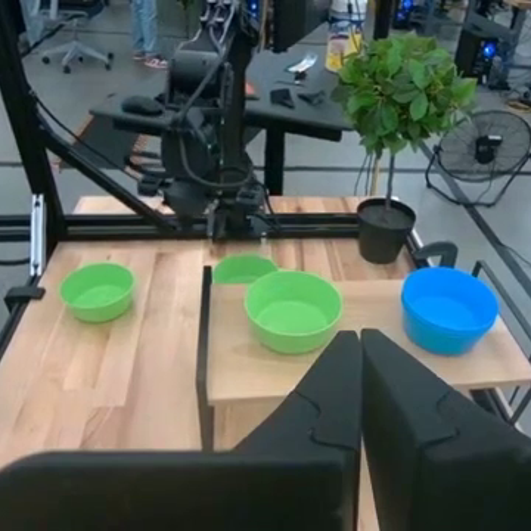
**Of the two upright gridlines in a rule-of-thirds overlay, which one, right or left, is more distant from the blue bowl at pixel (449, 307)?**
left

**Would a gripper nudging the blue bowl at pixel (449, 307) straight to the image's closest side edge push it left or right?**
right

